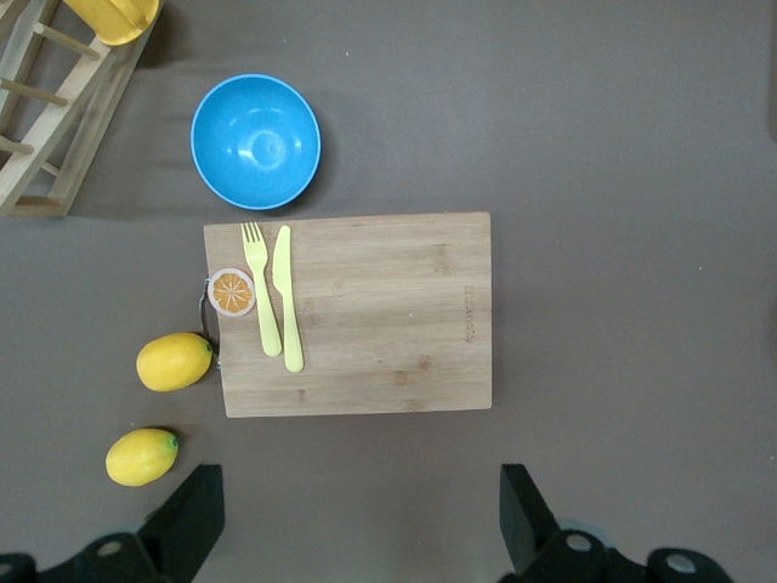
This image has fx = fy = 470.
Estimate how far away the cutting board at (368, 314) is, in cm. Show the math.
Physical size ≈ 32.3 cm
Edge pixels: (218, 319), (490, 310)
Size in the image = √((490 - 218)² + (319 - 310)²) = 272 px
Distance = focal length × physical size / size in the image = 470 × 32.3 / 272 = 55.8 cm
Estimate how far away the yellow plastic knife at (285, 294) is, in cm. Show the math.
Physical size ≈ 16.7 cm
Edge pixels: (279, 231), (293, 372)
Size in the image = √((293 - 279)² + (372 - 231)²) = 142 px
Distance = focal length × physical size / size in the image = 470 × 16.7 / 142 = 55.3 cm
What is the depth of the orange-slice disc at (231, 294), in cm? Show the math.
Physical size ≈ 5.6 cm
Edge pixels: (231, 269), (231, 316)
Size in the image = 316 - 269 = 47 px
Distance = focal length × physical size / size in the image = 470 × 5.6 / 47 = 56.0 cm
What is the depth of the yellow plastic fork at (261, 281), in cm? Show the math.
Physical size ≈ 15.8 cm
Edge pixels: (250, 222), (275, 355)
Size in the image = √((275 - 250)² + (355 - 222)²) = 135 px
Distance = focal length × physical size / size in the image = 470 × 15.8 / 135 = 55.0 cm
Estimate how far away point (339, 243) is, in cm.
54.1
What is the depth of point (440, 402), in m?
0.577
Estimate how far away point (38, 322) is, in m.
0.577
